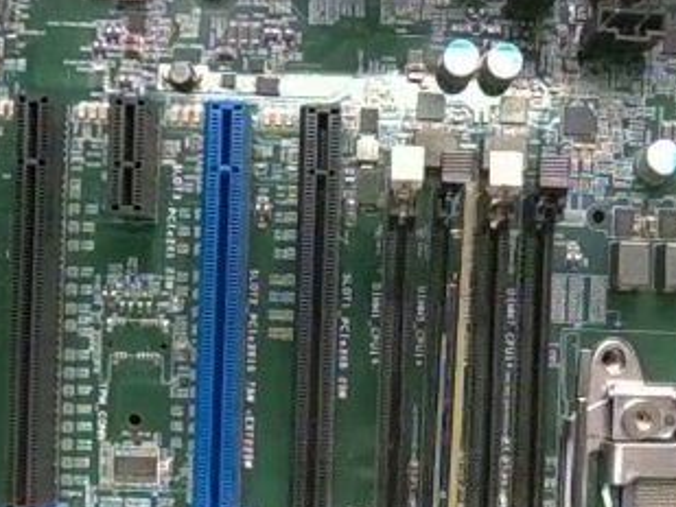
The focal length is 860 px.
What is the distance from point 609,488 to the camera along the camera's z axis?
7.32 inches

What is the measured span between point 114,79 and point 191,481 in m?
0.09

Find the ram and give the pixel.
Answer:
(460, 396)

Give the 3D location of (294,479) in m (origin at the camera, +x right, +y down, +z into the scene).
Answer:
(-0.009, 0.050, 0.186)

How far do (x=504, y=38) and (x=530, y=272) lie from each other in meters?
0.05

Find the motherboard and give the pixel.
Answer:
[134, 438]

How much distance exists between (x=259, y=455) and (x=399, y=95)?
87mm

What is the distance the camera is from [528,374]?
0.19m

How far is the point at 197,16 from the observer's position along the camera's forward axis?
200 millimetres

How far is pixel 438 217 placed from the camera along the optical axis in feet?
0.62

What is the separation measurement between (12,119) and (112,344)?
0.06m

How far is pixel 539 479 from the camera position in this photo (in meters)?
0.19

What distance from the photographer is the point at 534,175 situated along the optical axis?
0.19m

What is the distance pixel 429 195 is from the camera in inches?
7.48

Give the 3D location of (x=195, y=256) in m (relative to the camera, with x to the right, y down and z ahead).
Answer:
(-0.032, 0.001, 0.196)

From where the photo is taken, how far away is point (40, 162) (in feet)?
0.62
